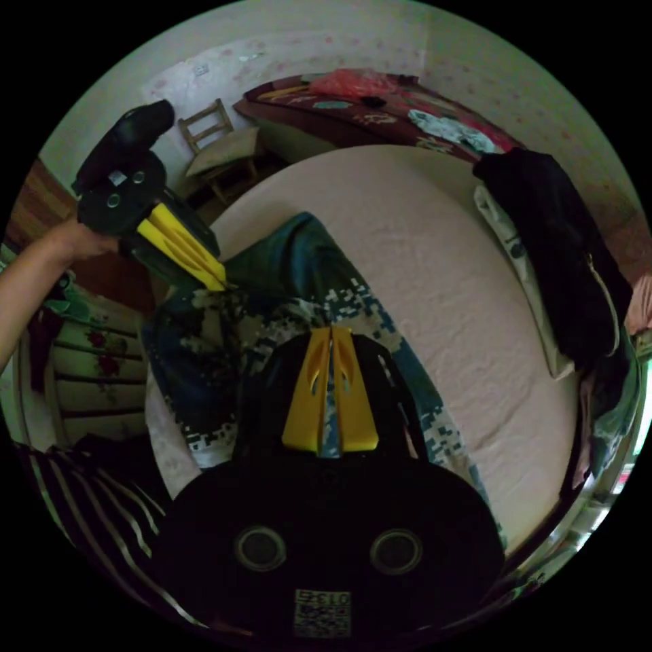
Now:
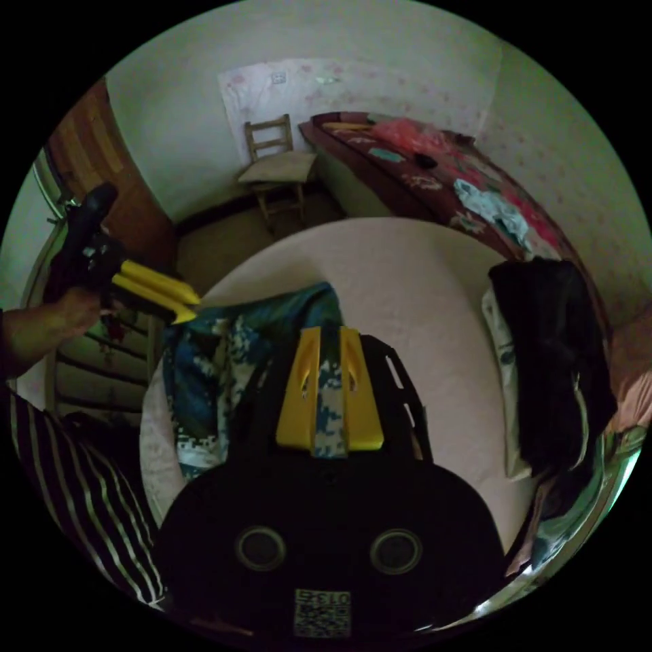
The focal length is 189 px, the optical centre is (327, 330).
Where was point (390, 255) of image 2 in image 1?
[366, 177]
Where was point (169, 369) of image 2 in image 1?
[158, 366]
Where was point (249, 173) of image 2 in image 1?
[195, 165]
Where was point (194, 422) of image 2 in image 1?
[199, 414]
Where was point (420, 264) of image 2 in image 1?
[399, 179]
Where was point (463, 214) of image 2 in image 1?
[426, 138]
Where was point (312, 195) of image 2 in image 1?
[265, 168]
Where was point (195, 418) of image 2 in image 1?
[200, 409]
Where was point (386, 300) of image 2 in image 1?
[376, 216]
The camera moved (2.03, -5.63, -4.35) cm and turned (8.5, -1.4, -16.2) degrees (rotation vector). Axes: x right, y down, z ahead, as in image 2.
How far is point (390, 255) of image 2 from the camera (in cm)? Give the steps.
Same point in image 1: (366, 177)
Lens distortion: too large to triangulate
Depth by eye ≈ 36.5 cm
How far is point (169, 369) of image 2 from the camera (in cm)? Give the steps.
Same point in image 1: (158, 366)
Lens distortion: too large to triangulate
Depth by eye ≈ 25.9 cm
